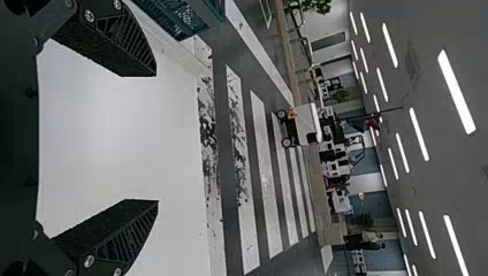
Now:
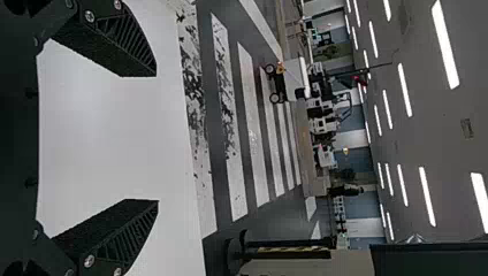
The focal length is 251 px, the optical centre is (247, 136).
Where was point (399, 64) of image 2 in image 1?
[411, 108]
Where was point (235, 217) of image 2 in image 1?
[246, 270]
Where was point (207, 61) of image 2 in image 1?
[221, 109]
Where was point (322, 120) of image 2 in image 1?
[335, 163]
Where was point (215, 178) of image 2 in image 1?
[227, 227]
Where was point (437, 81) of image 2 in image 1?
[452, 125]
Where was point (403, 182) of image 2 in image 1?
[427, 230]
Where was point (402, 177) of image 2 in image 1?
[425, 225]
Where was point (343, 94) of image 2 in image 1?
[355, 137]
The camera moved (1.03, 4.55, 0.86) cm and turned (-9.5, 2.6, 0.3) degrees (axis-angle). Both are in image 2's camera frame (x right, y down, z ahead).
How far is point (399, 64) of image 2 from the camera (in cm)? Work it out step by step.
Same point in image 1: (411, 108)
Lens distortion: small
Corrected for the turn = (411, 108) rotated by (9.5, -2.6, -0.3) degrees = (400, 65)
Disparity in x = 400 - 399 = 1 px, too small to triangulate
Depth by eye ≈ 570.9 cm
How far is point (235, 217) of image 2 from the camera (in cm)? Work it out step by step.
Same point in image 1: (246, 270)
Lens distortion: small
Corrected for the turn = (246, 270) rotated by (9.5, -2.6, -0.3) degrees = (236, 221)
Disparity in y = 221 - 217 = 4 px, too small to triangulate
Depth by eye ≈ 252.5 cm
